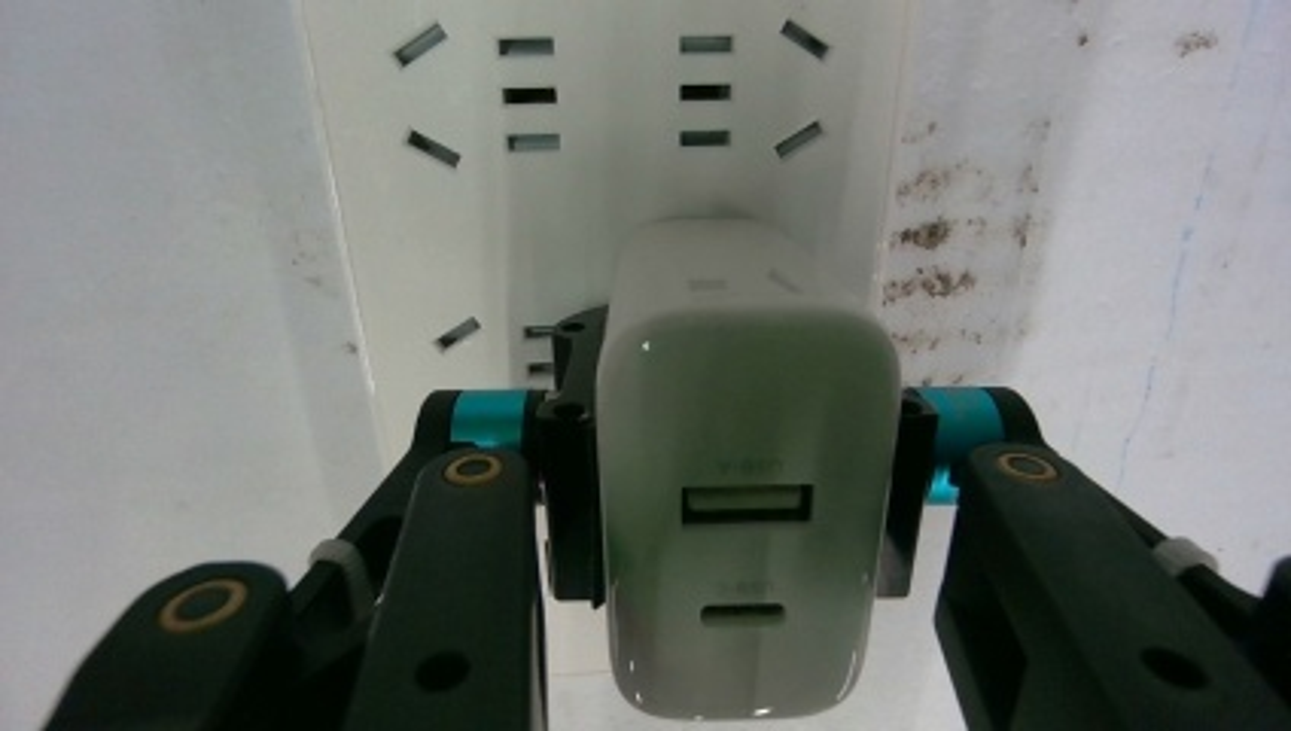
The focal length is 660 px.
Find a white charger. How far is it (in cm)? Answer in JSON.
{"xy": [747, 373], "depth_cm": 6.7}
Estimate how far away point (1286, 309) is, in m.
0.151
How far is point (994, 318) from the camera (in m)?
0.144
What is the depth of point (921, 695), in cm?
18.8
